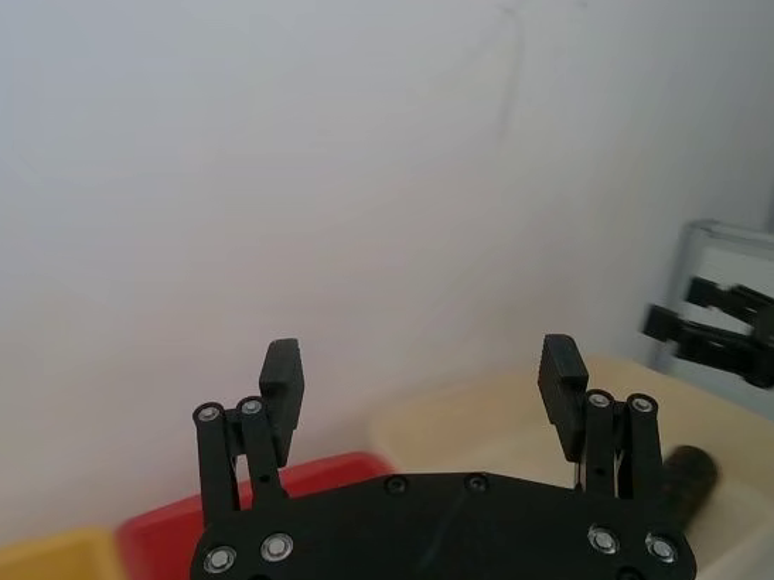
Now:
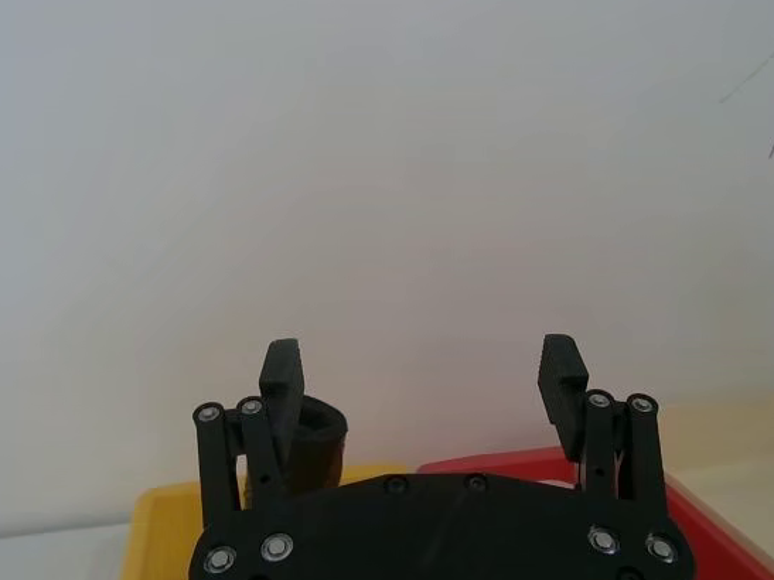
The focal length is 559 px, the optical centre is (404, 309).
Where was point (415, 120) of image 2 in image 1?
[70, 87]
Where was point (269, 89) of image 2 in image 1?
out of view
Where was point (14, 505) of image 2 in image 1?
out of view
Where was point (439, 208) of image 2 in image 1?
[121, 199]
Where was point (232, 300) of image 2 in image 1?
out of view
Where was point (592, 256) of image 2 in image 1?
[325, 249]
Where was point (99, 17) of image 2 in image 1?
out of view
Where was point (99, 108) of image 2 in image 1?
out of view
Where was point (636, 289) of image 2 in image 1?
[377, 281]
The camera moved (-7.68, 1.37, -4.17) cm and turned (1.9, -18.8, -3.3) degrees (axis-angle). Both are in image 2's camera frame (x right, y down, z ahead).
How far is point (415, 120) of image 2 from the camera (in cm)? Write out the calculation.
Match in image 1: (70, 87)
Lens distortion: small
Corrected for the turn = (70, 87) rotated by (-1.9, 18.8, 3.3) degrees = (297, 122)
Shift in x = 297 - 415 = -118 px
Pixels from centre = 297 - 404 = -107 px
Depth = (focal length * move right - pixels from centre * move ahead) / shift = (559 * (-7.68) - (-107) * (-4.17)) / (-118) = (-4293.12 - 446.19) / (-118) = -4739.31 / (-118) = 40.2 cm
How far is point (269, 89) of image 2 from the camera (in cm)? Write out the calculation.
Match in image 1: out of view, so can't triangulate
Depth ~ 36.2 cm
